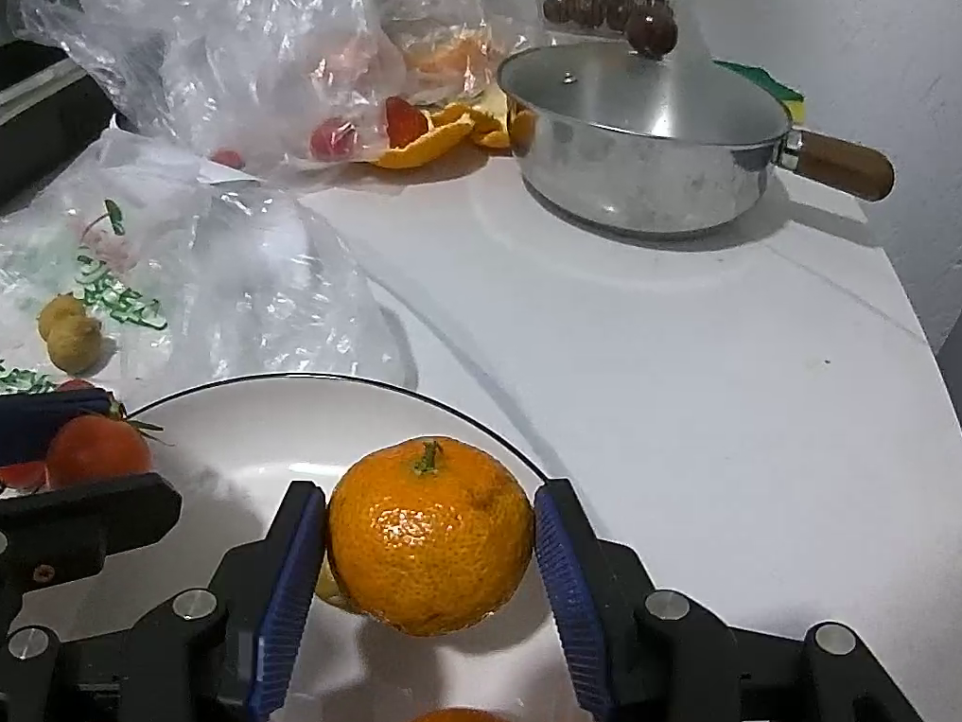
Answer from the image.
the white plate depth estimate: 176 millimetres
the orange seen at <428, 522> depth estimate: 102 millimetres
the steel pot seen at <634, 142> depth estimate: 238 millimetres
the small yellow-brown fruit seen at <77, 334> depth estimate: 224 millimetres
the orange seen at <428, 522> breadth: 40 millimetres
